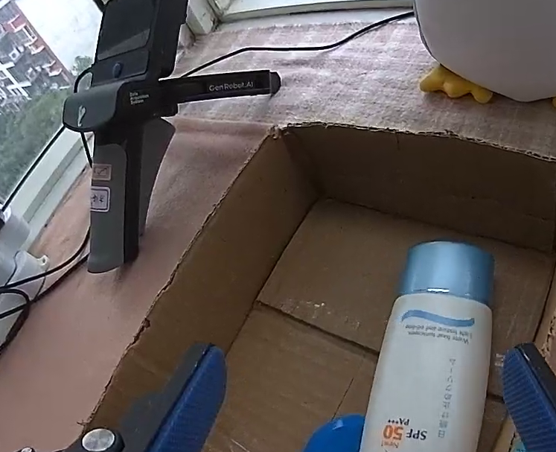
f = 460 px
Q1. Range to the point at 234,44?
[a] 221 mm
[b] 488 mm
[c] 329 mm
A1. b

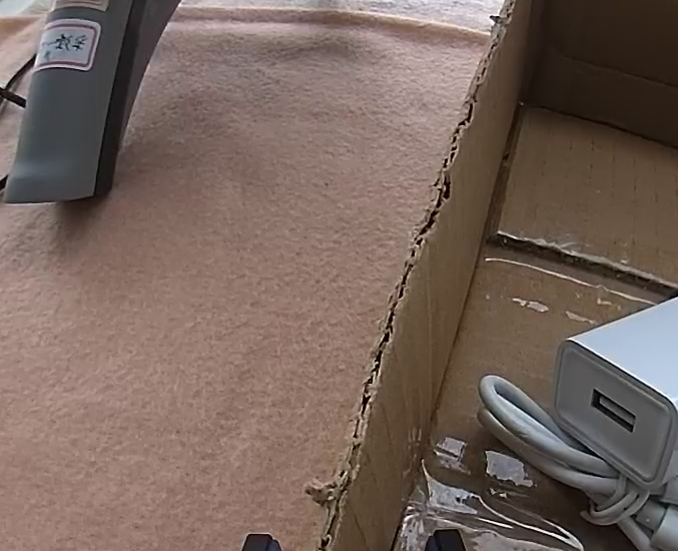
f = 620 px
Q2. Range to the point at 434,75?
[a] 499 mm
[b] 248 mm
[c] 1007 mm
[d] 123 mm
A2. b

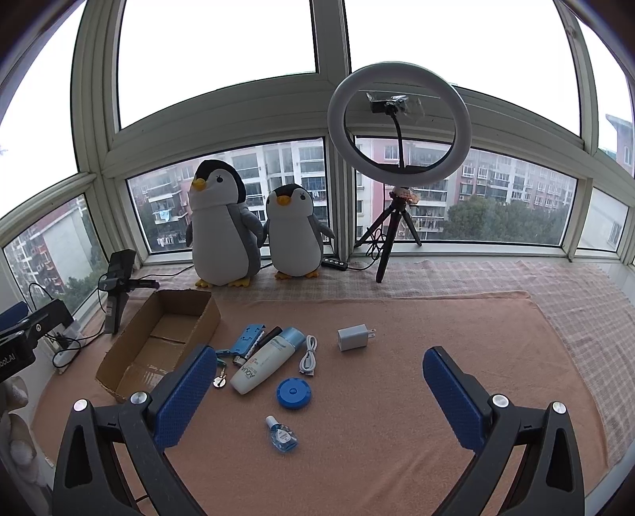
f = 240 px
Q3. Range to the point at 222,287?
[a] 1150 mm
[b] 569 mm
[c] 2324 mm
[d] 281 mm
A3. b

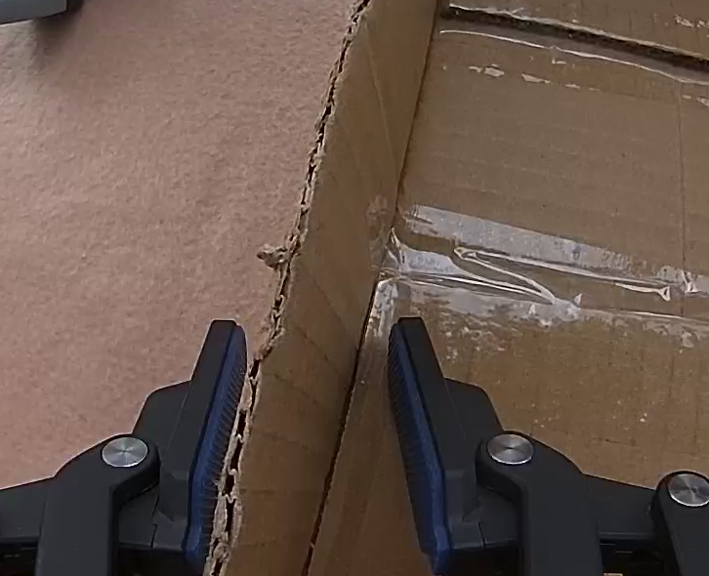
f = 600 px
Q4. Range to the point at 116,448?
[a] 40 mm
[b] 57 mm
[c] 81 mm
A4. c

